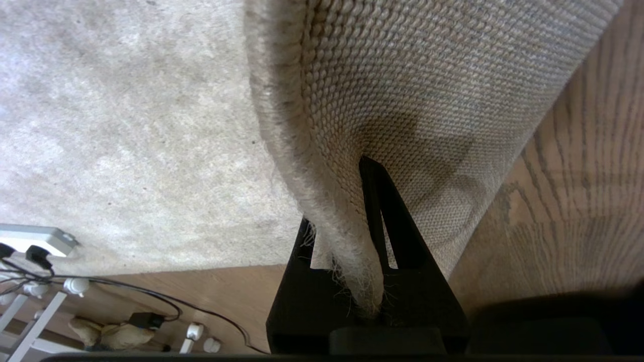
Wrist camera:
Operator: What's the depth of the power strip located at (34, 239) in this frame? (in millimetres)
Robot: 601 mm
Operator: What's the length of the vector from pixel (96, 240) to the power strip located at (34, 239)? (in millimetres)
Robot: 103 mm
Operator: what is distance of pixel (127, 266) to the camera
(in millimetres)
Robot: 705 mm
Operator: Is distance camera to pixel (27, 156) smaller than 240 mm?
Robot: no
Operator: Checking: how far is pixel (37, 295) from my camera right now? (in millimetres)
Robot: 943 mm
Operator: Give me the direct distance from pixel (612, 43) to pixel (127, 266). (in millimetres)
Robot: 828 mm
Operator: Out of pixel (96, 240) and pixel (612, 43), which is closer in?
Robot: pixel (612, 43)
